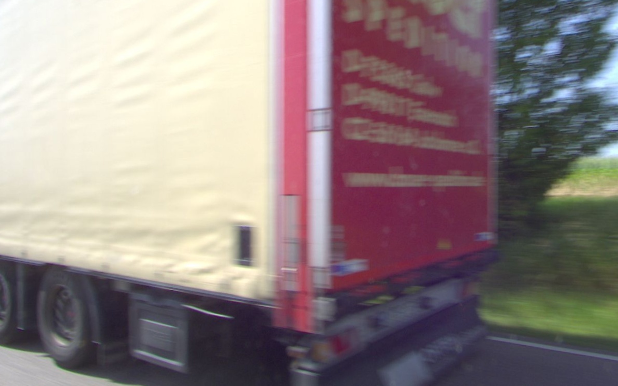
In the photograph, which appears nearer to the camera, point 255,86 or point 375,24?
point 375,24

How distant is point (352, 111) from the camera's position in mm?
2570

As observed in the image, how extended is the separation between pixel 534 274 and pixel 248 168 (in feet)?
18.0

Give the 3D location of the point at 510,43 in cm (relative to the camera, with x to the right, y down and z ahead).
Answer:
(169, -121, 409)

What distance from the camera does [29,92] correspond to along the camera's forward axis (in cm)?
493

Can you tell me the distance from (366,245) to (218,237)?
1.10 meters

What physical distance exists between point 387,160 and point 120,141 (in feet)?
7.51

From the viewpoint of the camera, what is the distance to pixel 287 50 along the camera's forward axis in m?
2.86

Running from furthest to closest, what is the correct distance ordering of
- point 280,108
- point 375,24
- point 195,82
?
point 195,82 > point 280,108 > point 375,24

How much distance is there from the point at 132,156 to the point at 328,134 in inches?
72.1

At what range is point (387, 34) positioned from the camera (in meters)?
2.55

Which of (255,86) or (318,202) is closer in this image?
(318,202)

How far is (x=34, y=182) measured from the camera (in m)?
4.85

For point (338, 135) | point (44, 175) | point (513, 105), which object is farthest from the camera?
point (44, 175)

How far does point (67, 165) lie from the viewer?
14.7ft

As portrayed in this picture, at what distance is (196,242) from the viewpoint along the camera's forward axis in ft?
11.1

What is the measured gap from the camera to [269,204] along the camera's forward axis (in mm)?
2944

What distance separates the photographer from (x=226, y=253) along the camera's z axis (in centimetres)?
319

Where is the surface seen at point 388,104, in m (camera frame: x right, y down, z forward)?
(0.40, -0.43, 2.52)

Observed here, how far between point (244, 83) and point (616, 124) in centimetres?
683

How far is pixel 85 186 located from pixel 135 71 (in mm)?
1060

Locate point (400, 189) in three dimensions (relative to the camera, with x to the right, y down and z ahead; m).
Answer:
(0.48, -0.02, 2.62)

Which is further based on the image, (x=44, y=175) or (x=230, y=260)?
(x=44, y=175)
